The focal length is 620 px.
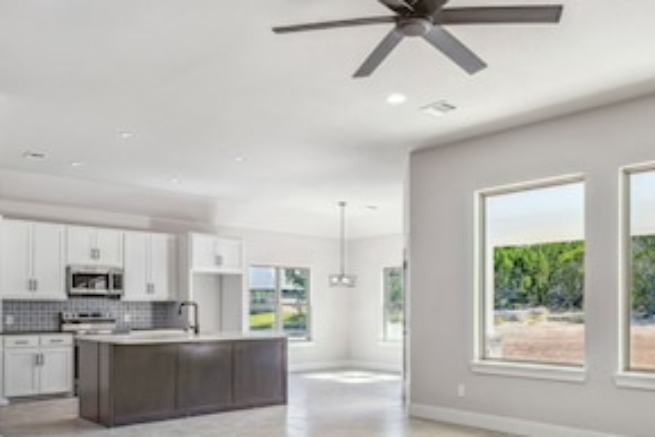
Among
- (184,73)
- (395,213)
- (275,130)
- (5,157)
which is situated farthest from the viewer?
(395,213)

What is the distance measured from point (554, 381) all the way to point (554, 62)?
276 centimetres

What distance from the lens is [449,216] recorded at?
21.8 feet

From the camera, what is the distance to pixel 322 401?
7784 mm

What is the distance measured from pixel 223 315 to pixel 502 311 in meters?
5.61

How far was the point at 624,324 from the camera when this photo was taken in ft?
16.6

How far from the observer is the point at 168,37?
4.33 meters

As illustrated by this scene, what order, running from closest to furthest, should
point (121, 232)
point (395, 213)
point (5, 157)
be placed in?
point (5, 157), point (121, 232), point (395, 213)

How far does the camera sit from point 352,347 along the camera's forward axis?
40.5 ft

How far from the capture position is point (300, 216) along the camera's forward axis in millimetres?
11526

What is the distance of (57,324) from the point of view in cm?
879

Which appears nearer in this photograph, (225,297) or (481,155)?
(481,155)

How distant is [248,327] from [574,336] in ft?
20.4

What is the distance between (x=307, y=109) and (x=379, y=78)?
37.9 inches

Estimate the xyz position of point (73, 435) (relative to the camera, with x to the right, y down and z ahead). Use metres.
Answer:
(-2.38, 2.06, 5.73)

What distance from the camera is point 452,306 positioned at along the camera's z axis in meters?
6.47

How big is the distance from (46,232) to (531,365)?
6.46m

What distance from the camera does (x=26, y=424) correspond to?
6333mm

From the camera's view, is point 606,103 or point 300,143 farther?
point 300,143

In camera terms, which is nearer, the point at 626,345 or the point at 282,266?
the point at 626,345

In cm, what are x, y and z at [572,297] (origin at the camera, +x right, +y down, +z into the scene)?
(225, 74, 554)

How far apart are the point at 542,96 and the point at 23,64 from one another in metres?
3.96

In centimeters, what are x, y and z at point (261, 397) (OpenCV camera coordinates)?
(-80, 222, 744)
